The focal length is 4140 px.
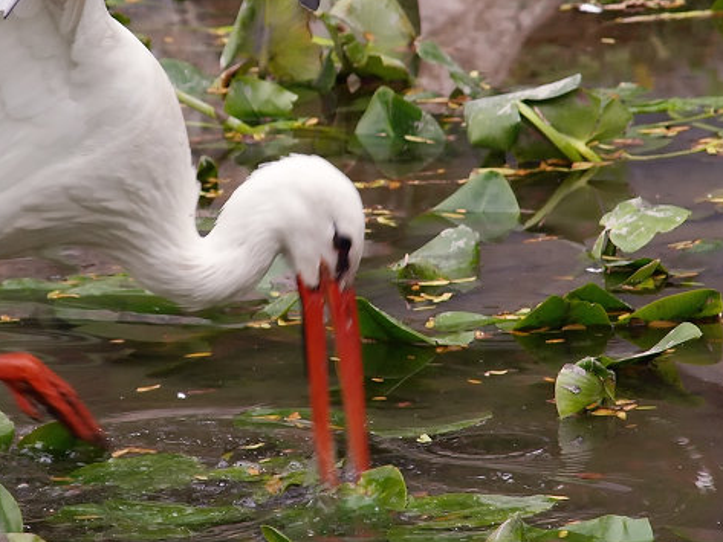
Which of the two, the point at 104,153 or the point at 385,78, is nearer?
the point at 104,153

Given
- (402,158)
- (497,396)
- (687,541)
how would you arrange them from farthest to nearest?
(402,158), (497,396), (687,541)

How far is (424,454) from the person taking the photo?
8523 mm

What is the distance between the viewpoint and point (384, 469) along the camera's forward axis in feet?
25.7

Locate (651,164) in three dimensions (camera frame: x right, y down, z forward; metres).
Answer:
(0.80, -0.30, 11.45)

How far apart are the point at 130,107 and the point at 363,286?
1791 millimetres

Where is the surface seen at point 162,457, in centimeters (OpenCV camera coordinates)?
(-41, 38, 854)

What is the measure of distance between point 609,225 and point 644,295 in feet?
0.75

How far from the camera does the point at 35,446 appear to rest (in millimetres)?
8842

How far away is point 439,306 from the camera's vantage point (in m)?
9.95

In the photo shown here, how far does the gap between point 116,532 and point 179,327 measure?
2.17 m

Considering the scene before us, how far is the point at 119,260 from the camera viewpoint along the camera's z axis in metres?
9.16

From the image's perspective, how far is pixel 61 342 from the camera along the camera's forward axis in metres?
9.88

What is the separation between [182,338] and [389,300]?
1.74ft

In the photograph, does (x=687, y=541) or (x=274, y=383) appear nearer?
(x=687, y=541)

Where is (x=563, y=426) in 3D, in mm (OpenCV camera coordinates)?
(416, 322, 8569)

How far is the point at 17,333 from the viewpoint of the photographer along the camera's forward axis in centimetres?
1002

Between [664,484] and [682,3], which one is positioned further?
[682,3]

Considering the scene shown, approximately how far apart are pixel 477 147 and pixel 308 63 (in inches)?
41.4

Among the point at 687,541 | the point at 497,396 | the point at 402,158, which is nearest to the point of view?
the point at 687,541

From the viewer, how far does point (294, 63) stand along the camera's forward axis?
12619mm

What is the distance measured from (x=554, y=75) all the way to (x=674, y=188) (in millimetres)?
1662

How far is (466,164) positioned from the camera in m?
11.7
